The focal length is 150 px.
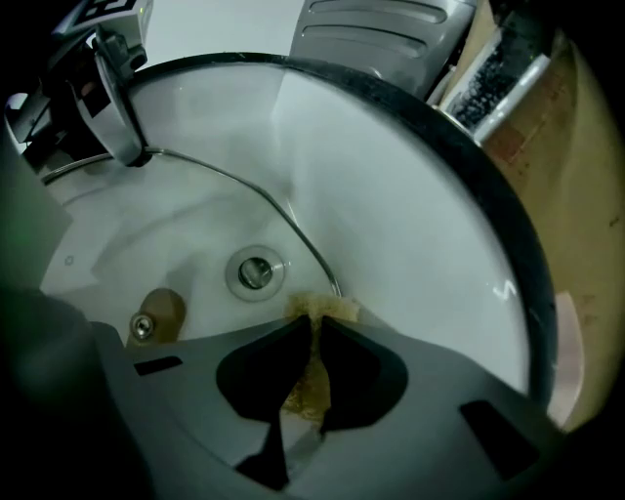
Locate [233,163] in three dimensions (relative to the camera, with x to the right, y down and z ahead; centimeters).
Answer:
(-10.7, -11.2, 16.6)

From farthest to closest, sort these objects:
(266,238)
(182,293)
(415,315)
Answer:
1. (266,238)
2. (182,293)
3. (415,315)

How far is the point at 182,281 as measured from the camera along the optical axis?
0.364ft

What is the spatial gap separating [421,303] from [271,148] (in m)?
0.239

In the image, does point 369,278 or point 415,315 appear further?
point 369,278

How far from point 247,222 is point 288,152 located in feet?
0.326

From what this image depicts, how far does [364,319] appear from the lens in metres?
0.127

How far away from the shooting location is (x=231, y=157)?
16.3 centimetres

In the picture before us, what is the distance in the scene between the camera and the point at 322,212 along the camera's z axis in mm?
141

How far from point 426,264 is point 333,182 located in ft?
0.310

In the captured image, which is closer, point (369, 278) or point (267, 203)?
point (369, 278)

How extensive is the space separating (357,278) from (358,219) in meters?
0.050

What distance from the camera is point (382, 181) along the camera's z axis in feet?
0.278

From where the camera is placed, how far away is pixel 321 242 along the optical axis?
0.503ft

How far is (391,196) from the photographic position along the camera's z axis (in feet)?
0.272

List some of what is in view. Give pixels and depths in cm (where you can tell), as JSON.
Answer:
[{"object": "rough yellow sponge", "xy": [311, 382]}, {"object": "drain", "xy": [257, 271], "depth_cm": 14.7}]

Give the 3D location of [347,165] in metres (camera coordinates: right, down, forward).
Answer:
(0.025, -0.064, 0.104)

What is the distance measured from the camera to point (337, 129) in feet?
0.328
